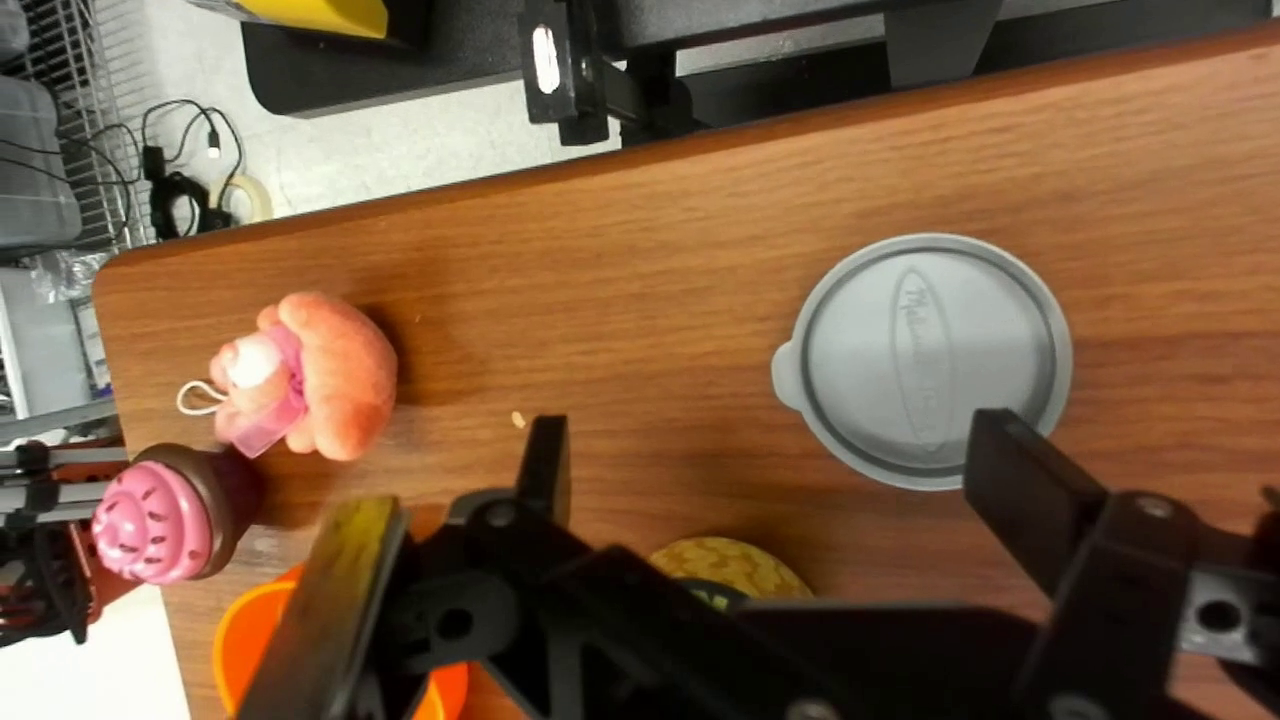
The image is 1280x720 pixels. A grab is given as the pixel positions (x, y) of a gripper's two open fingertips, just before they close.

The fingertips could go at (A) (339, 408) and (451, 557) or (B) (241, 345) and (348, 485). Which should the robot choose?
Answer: B

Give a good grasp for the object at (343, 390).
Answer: [[292, 268], [326, 469]]

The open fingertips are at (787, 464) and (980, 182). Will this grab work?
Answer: Yes

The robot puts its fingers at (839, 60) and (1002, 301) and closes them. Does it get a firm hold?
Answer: No

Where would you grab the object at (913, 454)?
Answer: [[742, 343], [1117, 371]]

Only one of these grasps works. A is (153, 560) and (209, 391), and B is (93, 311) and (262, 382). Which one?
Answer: A

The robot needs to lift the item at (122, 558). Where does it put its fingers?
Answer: [[203, 611], [207, 391]]

